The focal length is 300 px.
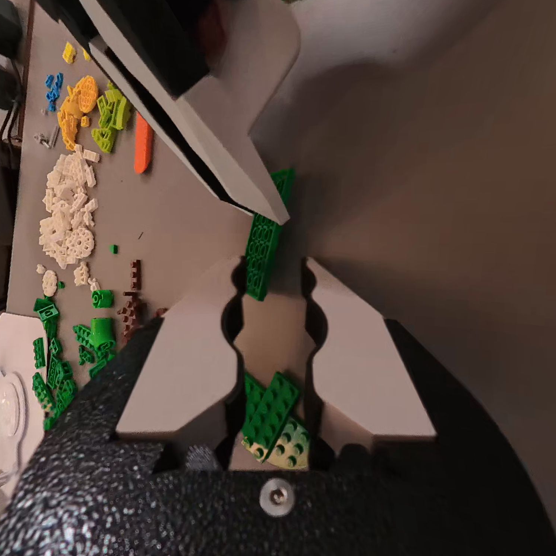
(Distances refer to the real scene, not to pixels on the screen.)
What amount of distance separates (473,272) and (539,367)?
1.52 inches

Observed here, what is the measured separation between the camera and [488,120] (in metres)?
0.118

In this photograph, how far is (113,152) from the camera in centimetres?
26.7

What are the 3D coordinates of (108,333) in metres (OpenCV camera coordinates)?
(-0.142, 0.047, 0.244)

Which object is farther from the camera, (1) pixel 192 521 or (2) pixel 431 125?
(2) pixel 431 125

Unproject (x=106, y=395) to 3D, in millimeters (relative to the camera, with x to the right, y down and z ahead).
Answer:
(-40, 28, 68)

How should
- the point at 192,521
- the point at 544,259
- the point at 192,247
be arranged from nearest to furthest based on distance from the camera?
1. the point at 192,521
2. the point at 544,259
3. the point at 192,247

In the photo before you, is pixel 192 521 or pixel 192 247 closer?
pixel 192 521

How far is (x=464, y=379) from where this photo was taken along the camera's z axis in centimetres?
11.6

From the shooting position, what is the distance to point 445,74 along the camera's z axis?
0.419 feet

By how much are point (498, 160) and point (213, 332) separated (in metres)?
0.121

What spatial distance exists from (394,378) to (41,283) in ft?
1.316

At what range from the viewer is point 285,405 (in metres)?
0.149

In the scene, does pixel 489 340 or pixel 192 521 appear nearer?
pixel 192 521

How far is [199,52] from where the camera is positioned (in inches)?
3.63

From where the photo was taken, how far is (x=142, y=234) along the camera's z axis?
0.780 feet

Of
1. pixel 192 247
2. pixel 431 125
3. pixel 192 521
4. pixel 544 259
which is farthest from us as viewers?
pixel 192 247

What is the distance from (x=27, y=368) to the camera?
0.341m

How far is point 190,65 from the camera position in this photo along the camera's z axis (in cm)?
9.2

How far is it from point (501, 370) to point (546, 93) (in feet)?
0.326

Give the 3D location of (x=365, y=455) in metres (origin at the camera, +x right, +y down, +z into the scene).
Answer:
(0.017, 0.035, 0.057)

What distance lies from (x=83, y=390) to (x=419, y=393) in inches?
3.16

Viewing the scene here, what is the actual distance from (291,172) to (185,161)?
0.178ft
